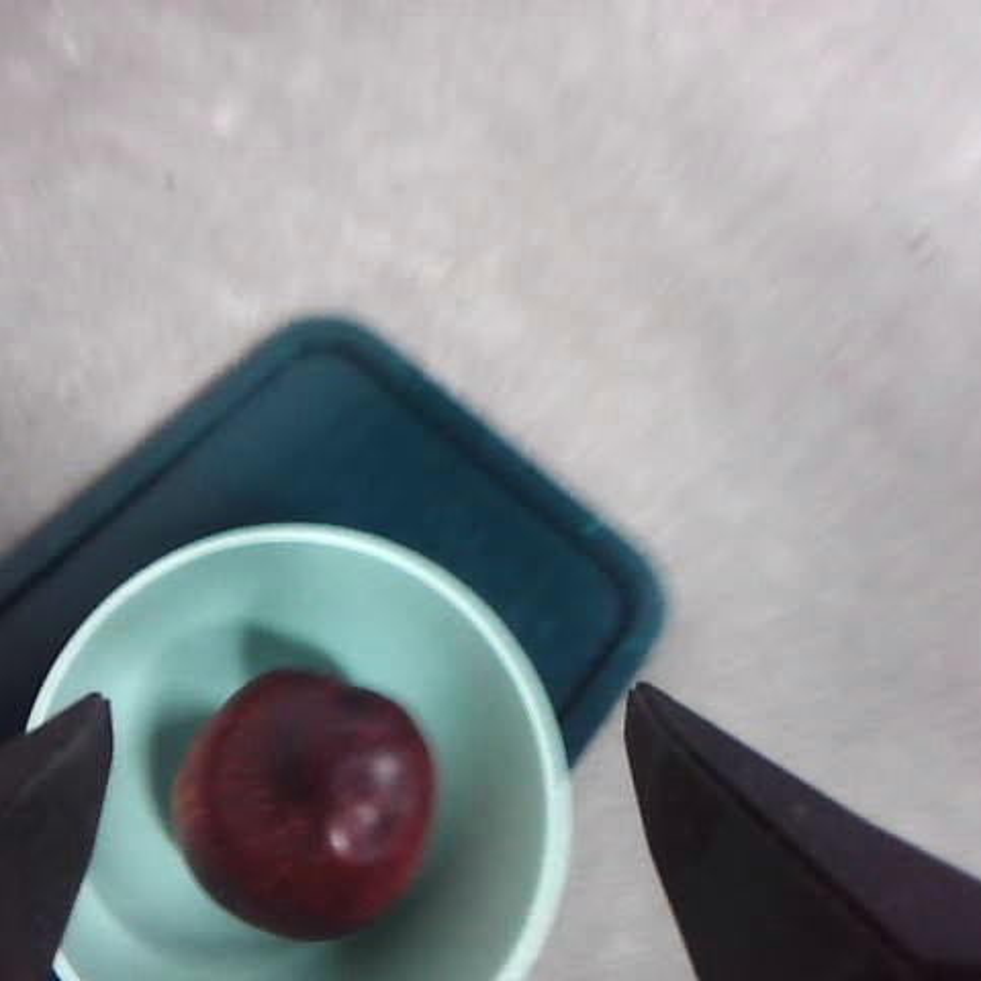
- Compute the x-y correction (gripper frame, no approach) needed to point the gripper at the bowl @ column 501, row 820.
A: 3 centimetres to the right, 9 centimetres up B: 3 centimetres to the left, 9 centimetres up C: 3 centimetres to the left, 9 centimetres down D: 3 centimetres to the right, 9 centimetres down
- D
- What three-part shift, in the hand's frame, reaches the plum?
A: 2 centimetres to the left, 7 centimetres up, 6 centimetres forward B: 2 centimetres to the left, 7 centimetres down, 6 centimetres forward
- B
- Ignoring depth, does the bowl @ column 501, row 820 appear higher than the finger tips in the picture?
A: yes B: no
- B
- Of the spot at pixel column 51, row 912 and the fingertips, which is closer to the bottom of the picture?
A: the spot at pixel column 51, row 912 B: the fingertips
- A
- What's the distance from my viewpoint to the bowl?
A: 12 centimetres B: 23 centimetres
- B
